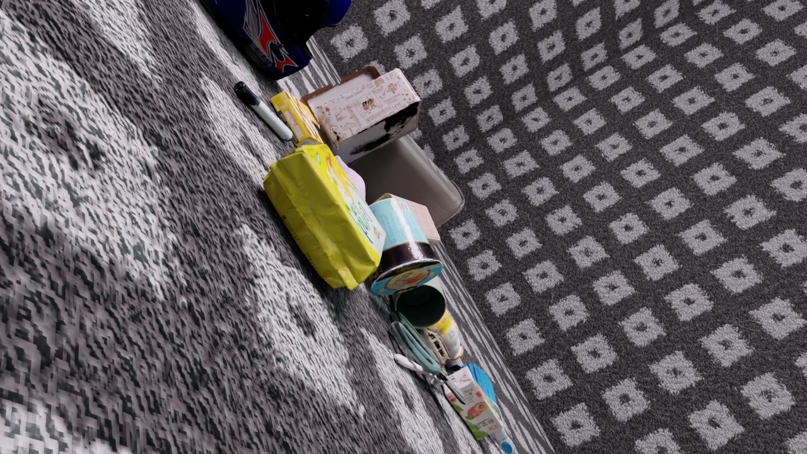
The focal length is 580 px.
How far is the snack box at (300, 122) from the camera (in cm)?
98.0
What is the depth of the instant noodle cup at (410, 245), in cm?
86.9
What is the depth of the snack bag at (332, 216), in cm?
70.6
